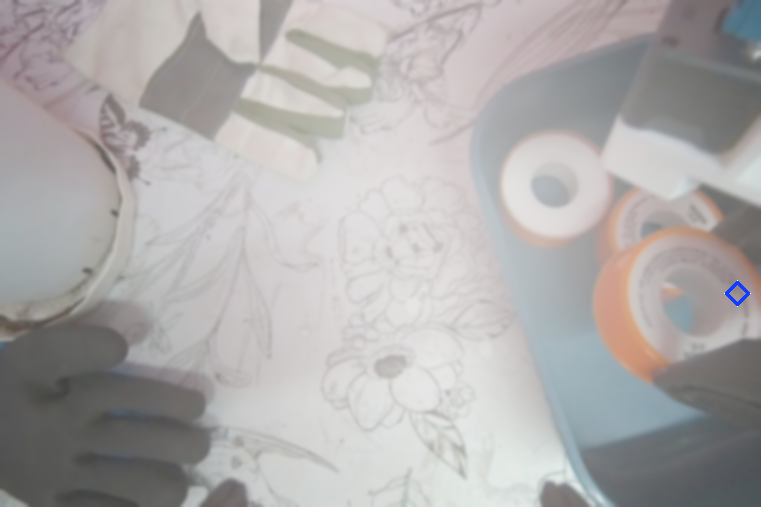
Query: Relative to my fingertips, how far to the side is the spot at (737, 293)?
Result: 15cm to the right
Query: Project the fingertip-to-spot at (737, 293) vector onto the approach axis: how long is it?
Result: 9cm
